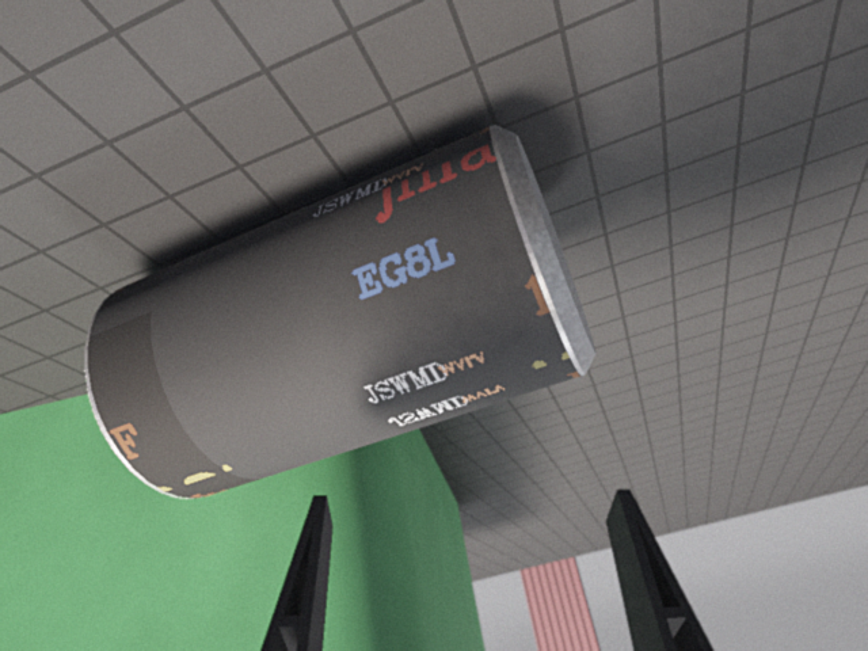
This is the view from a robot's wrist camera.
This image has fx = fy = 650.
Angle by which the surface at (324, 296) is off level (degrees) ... 70
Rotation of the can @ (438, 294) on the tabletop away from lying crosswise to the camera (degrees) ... 22
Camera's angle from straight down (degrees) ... 60
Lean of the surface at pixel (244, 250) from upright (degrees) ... 18
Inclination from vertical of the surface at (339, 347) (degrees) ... 42
